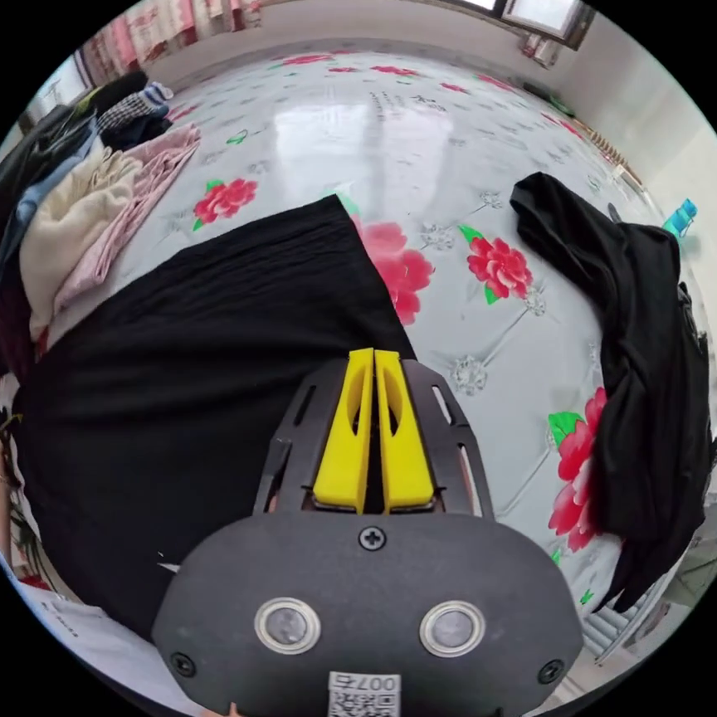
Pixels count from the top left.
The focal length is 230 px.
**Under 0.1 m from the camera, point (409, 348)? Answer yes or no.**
No

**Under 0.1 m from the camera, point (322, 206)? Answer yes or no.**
No

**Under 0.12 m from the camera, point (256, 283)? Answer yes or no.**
No

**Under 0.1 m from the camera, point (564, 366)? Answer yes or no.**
No

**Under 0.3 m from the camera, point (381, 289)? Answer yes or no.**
Yes

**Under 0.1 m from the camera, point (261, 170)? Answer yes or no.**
No

